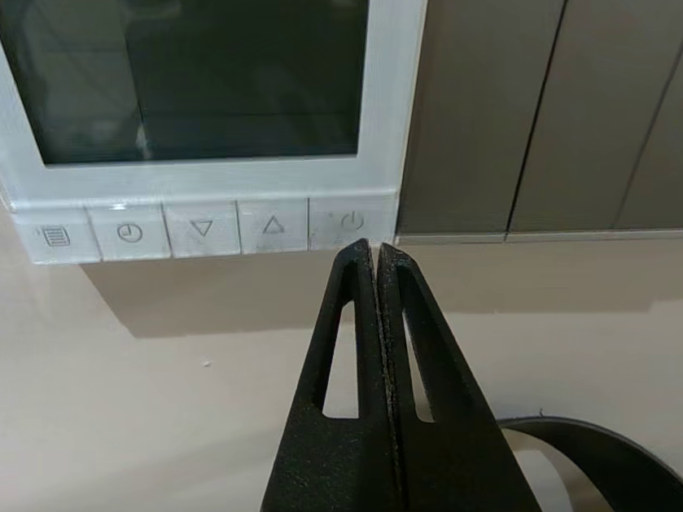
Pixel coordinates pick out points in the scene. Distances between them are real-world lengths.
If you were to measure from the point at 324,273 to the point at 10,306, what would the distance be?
0.294ft

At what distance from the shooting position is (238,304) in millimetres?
158

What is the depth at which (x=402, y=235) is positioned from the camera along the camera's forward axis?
5.11 inches

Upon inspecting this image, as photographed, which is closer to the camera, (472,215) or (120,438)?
(472,215)

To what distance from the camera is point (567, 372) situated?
20.3 centimetres

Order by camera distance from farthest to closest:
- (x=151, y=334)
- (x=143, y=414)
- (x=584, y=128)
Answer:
(x=143, y=414) > (x=151, y=334) > (x=584, y=128)

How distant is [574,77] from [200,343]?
126mm

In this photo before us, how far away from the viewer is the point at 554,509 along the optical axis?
28.0 centimetres

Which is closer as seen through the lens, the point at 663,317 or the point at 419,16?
the point at 419,16

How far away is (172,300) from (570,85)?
11.6cm

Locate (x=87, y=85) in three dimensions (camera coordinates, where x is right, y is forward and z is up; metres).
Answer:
(-0.047, 0.097, 0.031)

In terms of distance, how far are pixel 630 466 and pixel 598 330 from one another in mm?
62

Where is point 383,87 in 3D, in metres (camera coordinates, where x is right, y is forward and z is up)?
(0.008, 0.105, 0.033)

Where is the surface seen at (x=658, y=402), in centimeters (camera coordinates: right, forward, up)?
(13.6, 22.6, -6.3)

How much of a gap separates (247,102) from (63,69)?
3.3 centimetres

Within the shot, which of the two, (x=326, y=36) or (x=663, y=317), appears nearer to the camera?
(x=326, y=36)

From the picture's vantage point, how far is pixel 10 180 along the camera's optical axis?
0.345 feet

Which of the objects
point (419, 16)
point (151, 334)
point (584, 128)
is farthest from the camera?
point (151, 334)

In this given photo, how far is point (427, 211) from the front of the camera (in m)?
0.126

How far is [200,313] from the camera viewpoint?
0.519ft

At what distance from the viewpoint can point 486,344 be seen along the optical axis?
0.186 metres

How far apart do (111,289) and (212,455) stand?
92 millimetres

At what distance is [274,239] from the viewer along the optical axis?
12.3cm
